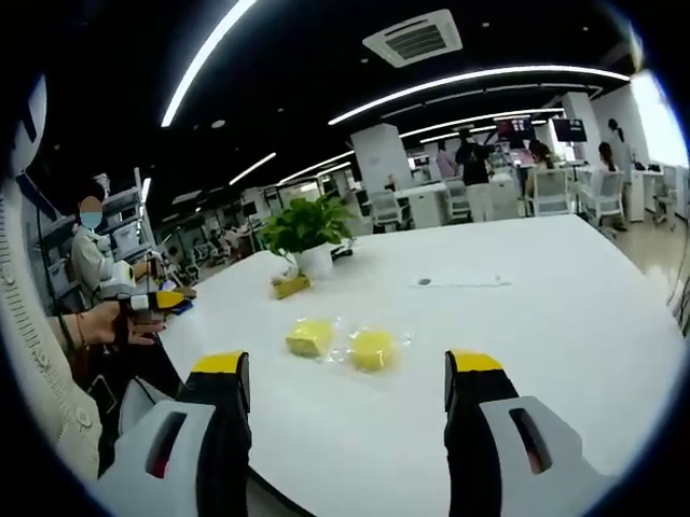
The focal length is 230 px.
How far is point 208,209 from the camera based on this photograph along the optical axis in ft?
16.584

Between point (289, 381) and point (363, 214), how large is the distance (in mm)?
4484

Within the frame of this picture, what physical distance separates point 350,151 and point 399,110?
161.7 centimetres

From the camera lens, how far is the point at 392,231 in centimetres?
368.0

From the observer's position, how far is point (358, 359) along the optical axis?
0.377 metres

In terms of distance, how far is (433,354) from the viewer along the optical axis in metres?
0.354

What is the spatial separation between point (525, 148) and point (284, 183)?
5.187m

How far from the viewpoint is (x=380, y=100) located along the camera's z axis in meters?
3.386

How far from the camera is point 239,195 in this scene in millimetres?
5359

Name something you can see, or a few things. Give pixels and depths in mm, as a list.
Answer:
- rounder block (373, 348): 371 mm
- square block (309, 337): 453 mm

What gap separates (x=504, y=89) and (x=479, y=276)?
5.745 m

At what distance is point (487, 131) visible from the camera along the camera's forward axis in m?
4.425

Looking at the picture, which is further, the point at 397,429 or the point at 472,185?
the point at 472,185

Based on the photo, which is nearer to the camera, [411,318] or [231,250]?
[411,318]

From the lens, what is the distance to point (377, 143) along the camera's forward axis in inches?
201.65

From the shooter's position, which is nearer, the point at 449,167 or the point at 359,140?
the point at 449,167

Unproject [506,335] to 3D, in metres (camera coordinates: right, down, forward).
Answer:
(0.288, 0.147, 0.319)

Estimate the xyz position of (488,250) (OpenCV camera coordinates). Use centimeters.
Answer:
(48.2, -1.4, 66.5)
